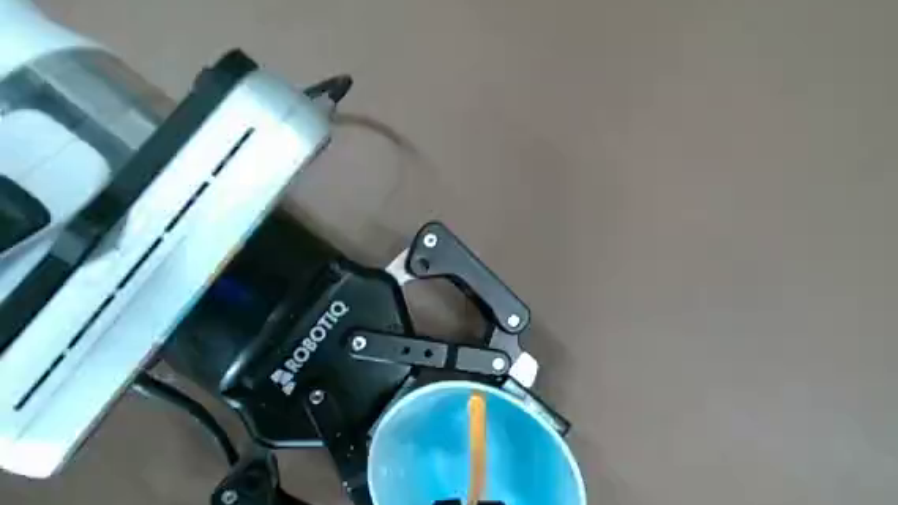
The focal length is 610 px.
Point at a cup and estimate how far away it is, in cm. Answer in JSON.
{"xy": [419, 456], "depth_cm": 25.4}
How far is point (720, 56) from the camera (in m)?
0.316
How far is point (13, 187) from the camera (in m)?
0.167
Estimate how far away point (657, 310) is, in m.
0.308
